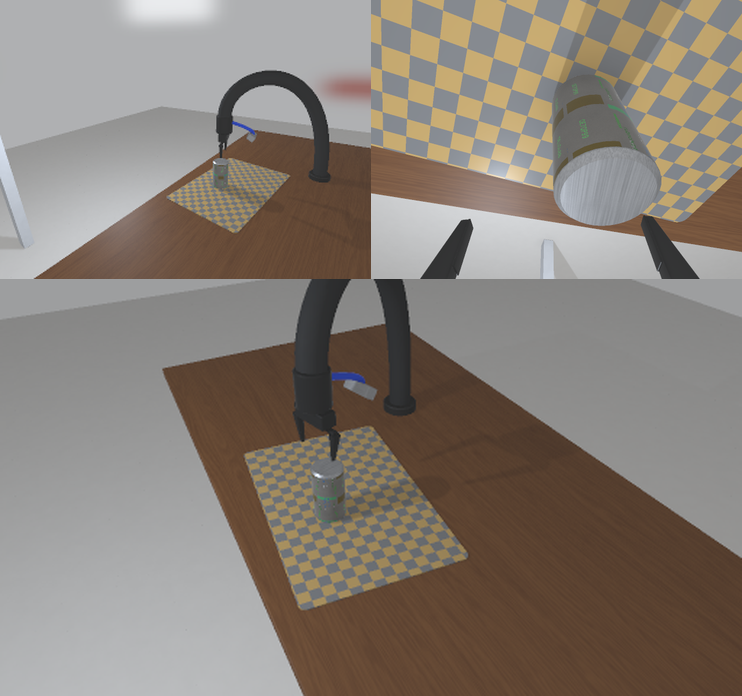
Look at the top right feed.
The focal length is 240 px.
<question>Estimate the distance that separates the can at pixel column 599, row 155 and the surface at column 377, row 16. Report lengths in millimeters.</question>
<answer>211 millimeters</answer>
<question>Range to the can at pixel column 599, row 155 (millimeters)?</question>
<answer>131 millimeters</answer>
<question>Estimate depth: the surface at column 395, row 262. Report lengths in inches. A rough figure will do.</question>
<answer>81 inches</answer>
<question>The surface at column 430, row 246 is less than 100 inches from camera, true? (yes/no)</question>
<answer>yes</answer>
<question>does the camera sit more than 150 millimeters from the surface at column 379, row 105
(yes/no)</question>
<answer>yes</answer>
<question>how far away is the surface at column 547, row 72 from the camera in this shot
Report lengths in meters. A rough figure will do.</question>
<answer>0.23 meters</answer>
